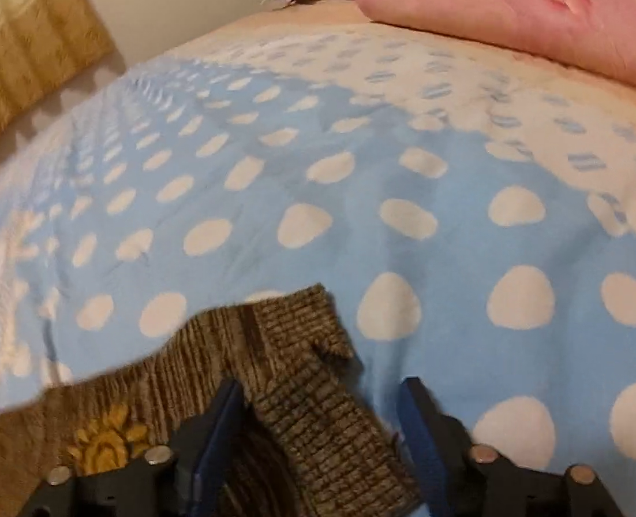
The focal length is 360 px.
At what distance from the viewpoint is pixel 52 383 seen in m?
0.160

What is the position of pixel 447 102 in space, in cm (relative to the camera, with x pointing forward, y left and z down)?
(25.4, -10.4, -12.9)

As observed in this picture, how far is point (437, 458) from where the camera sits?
2.75 inches

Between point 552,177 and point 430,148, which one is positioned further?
point 430,148

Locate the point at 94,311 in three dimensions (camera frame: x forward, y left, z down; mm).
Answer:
(189, 141, 30)

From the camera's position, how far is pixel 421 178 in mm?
194

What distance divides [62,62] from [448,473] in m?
2.099

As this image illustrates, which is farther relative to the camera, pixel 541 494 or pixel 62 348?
pixel 62 348

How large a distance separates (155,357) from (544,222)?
0.659ft

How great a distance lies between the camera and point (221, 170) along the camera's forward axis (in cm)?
25.0

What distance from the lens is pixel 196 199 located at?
0.768 ft

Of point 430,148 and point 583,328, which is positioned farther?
point 430,148

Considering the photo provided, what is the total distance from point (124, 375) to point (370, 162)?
184mm

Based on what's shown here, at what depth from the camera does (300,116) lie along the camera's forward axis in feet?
0.923

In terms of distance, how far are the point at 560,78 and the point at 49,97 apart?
211.8cm

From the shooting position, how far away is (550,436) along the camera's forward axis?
0.090 meters

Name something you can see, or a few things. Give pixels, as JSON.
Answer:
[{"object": "pink pillow", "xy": [559, 19]}]

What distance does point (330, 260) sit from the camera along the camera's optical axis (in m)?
0.167
